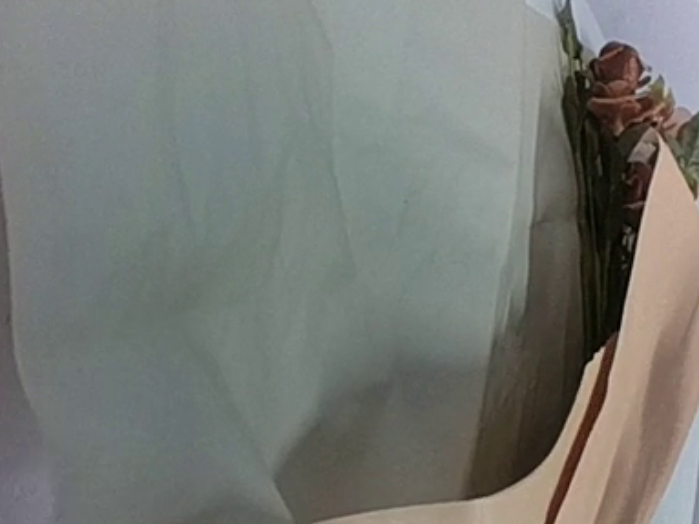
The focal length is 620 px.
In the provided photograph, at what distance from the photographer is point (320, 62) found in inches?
7.41

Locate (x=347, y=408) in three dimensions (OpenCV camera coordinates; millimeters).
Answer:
(0, 44, 183)

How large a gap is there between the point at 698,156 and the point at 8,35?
0.434 m

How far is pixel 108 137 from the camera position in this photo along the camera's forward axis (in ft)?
0.424

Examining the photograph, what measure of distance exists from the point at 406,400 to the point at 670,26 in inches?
19.04

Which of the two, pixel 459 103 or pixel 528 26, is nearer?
pixel 459 103

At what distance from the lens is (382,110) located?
21.2 cm

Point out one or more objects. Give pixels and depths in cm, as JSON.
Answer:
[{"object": "pale inner sheet", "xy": [230, 209], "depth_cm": 15.5}, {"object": "flowers", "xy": [628, 117], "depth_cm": 35.6}, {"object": "tan paper", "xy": [650, 391], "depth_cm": 30.4}]

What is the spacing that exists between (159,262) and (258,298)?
32 millimetres

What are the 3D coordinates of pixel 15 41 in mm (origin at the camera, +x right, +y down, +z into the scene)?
(-70, -47, 112)

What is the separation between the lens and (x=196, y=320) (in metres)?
0.144

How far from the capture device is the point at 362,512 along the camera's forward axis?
181 mm

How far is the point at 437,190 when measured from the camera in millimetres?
234

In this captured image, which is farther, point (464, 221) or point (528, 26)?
point (528, 26)

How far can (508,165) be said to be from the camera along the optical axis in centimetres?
28.6

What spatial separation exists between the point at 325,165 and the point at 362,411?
7.6 cm

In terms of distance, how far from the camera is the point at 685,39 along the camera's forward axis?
1.658 feet

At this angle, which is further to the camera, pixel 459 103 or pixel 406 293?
pixel 459 103
